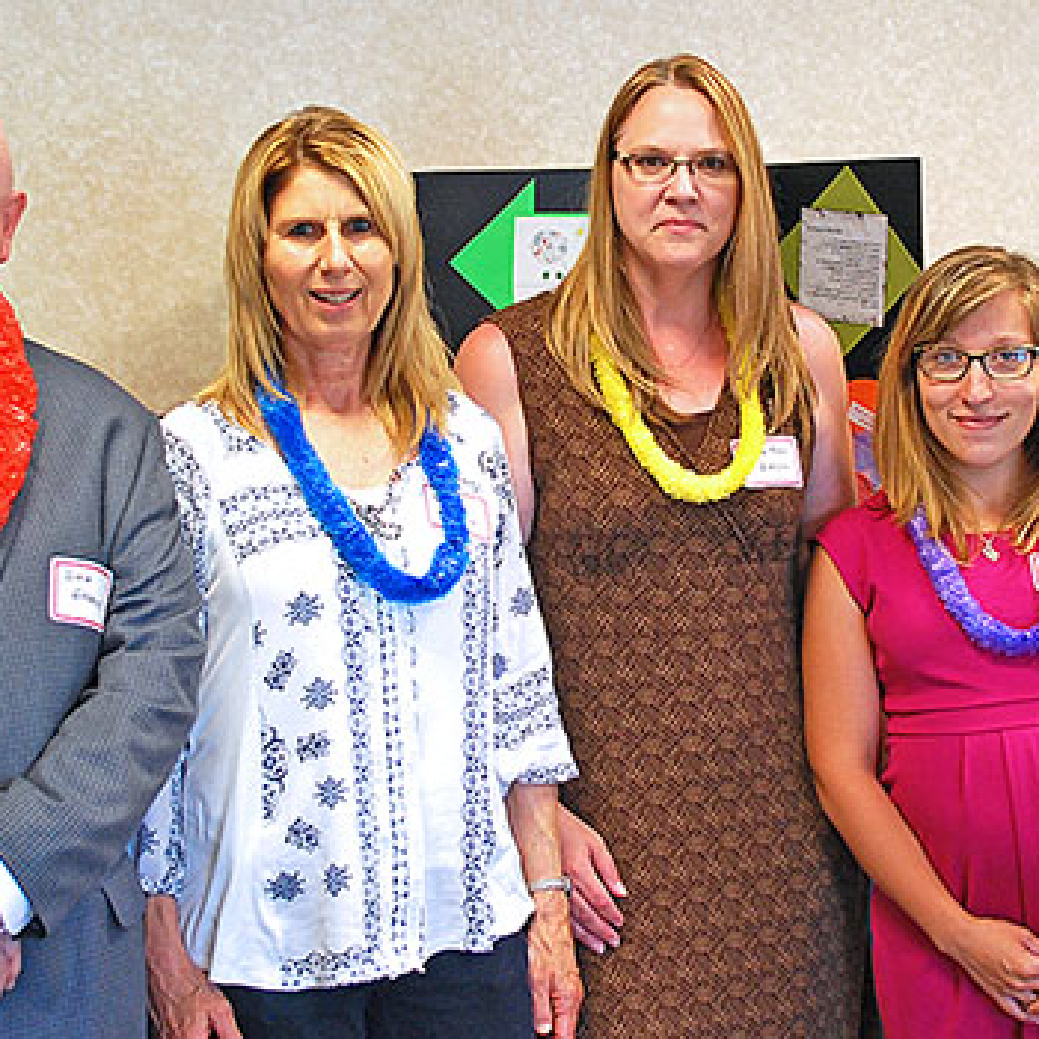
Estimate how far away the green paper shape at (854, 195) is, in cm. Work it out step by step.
Edges: (849, 161), (847, 355)
Physical size ≈ 39.4 cm
Apparent size = √((849 - 847)² + (355 - 161)²) = 194 px
Focal length ≈ 1570 px
Distance = focal length × physical size / apparent size = 1570 × 39.4 / 194 = 318.9 cm
